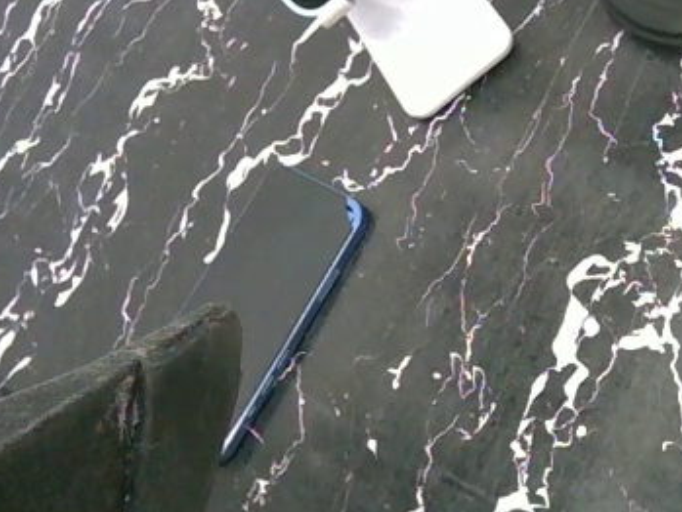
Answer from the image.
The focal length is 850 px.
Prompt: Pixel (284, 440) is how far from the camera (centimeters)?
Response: 42 cm

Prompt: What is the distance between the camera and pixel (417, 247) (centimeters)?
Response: 41 cm

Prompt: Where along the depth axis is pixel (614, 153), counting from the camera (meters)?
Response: 0.36 m

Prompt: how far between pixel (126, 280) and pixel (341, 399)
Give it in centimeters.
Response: 17 cm

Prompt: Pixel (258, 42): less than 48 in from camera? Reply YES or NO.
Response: YES

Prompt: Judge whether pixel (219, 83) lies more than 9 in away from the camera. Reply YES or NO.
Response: YES

